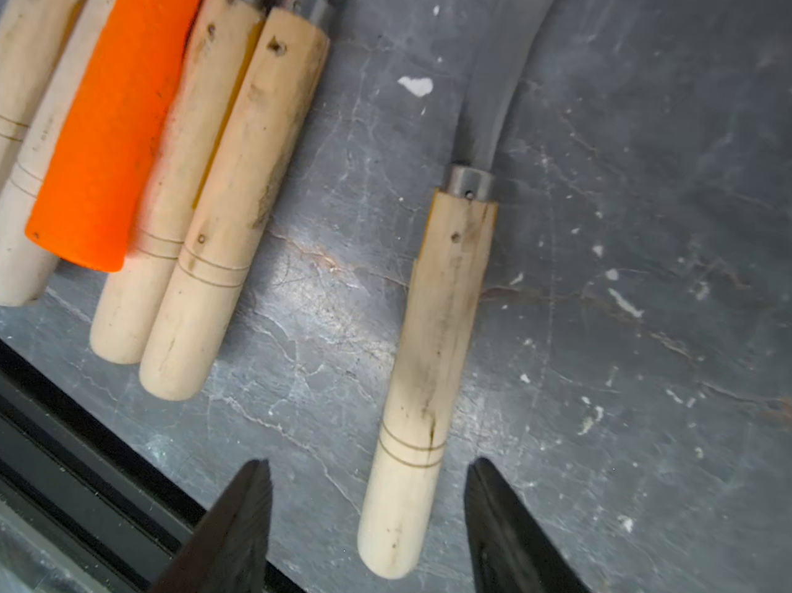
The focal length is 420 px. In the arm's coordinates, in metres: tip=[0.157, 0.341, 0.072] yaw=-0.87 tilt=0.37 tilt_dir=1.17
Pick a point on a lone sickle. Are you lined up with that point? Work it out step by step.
Lone sickle: pixel (434, 325)
Where the gripper would land: (394, 392)
Error right in the image: about 0.013 m
Error up in the image: about 0.023 m
Image right, in the arm's axes = (cos(yaw), sin(yaw)) = (cos(-0.87), sin(-0.87)) = (0.645, -0.764)
Image up, in the arm's axes = (-sin(yaw), cos(yaw)) = (0.764, 0.645)
Move = error right * image right + error up * image up = 0.013 * (0.645, -0.764) + 0.023 * (0.764, 0.645) = (0.026, 0.005) m
Goal = tip + move = (0.157, 0.341) + (0.026, 0.005) = (0.183, 0.346) m
Distance to move = sqrt(0.026^2 + 0.005^2) = 0.026 m
Lined up (within 0.02 m)? 0.026 >= 0.02, so no
